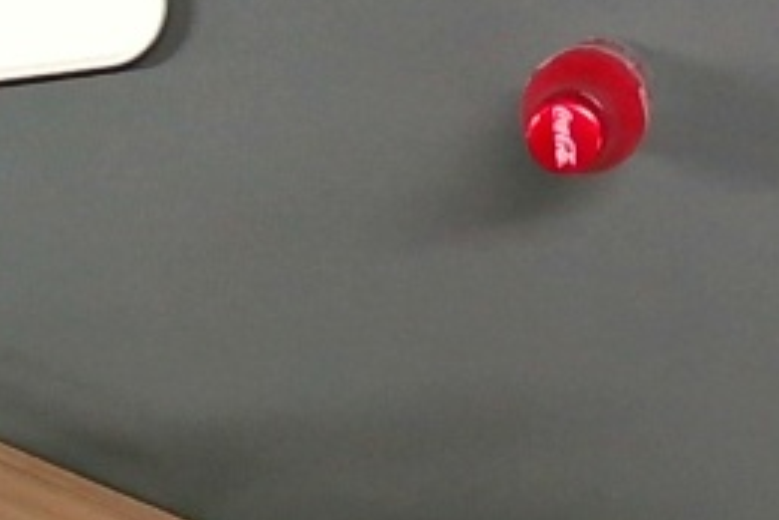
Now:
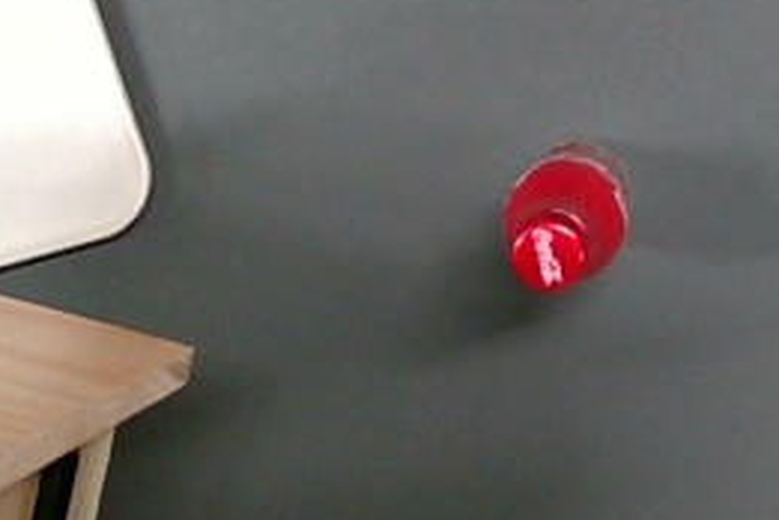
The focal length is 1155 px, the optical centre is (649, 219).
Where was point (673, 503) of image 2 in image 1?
[647, 420]
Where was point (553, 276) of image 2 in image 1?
[567, 158]
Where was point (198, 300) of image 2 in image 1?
[198, 145]
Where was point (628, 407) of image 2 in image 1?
[617, 318]
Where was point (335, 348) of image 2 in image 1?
[331, 214]
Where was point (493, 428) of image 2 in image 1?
[478, 319]
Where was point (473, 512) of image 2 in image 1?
[445, 400]
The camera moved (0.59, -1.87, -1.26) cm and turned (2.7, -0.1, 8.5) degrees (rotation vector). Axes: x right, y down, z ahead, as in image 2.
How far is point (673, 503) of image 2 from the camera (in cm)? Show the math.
In image 1: (647, 420)
Lens distortion: small
Without the rotation = (647, 420) rotated by (-2.7, 0.1, -8.5) degrees = (683, 474)
Shift in y = 474 - 503 = -29 px
Pixels from centre = 474 - 219 = 255 px
Depth = (focal length * move down - pixels from centre * move ahead) / shift = (1155 * (-1.87) - 255 * (-1.26)) / (-29) = (-2159.85 - (-321.3)) / (-29) = -1838.55 / (-29) = 63.4 cm
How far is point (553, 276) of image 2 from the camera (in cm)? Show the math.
In image 1: (567, 158)
Lens distortion: small
Without the rotation = (567, 158) rotated by (-2.7, 0.1, -8.5) degrees = (565, 225)
Shift in y = 225 - 276 = -51 px
Pixels from centre = 225 - 219 = 6 px
Depth = (focal length * move down - pixels from centre * move ahead) / shift = (1155 * (-1.87) - 6 * (-1.26)) / (-51) = (-2159.85 - (-7.56)) / (-51) = -2152.29 / (-51) = 42.2 cm
